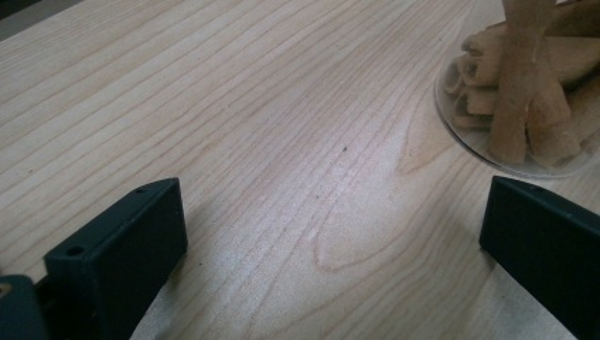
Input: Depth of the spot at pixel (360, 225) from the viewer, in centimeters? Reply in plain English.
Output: The spot at pixel (360, 225) appears at a camera distance of 8.5 centimeters.
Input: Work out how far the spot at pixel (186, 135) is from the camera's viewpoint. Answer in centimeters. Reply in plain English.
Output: In camera coordinates, the spot at pixel (186, 135) has a depth of 9.7 centimeters.
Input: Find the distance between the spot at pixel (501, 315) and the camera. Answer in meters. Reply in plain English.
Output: The range from the camera to the spot at pixel (501, 315) is 0.076 meters.
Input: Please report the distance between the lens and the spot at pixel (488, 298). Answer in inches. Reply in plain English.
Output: In this image, the depth of the spot at pixel (488, 298) is roughly 3.0 inches.
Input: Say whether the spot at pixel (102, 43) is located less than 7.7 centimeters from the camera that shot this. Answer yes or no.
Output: no
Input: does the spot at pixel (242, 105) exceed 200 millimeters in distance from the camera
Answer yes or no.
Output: no
